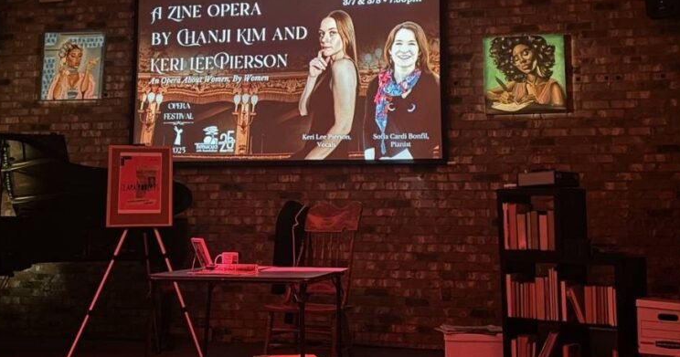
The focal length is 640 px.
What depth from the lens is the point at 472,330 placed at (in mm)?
4591

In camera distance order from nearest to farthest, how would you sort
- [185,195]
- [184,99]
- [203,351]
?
[203,351] < [185,195] < [184,99]

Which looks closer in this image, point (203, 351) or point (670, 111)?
point (203, 351)

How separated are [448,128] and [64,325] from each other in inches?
158

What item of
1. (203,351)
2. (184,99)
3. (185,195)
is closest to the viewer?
(203,351)

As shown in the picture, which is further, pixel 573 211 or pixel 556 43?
pixel 556 43

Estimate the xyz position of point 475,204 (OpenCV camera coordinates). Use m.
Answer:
(1.16, 0.23, 5.54)

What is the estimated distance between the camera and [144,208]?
411 centimetres

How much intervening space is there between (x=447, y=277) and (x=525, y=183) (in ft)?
4.70

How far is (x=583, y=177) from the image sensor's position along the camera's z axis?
213 inches

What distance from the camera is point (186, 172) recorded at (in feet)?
19.6

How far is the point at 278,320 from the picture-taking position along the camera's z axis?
5.75 metres

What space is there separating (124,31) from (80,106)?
2.76ft

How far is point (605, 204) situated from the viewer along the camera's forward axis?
5.36 meters

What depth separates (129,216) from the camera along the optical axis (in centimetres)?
408

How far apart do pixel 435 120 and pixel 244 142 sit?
1731mm

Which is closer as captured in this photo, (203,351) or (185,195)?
(203,351)

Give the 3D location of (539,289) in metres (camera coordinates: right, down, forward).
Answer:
(1.32, 0.74, 4.29)

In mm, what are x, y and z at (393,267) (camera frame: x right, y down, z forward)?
(462, 777, 5595)

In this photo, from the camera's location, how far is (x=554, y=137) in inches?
216

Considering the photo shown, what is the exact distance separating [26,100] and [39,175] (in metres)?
2.09

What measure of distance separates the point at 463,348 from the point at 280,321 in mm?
1867

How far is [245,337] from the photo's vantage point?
573 cm
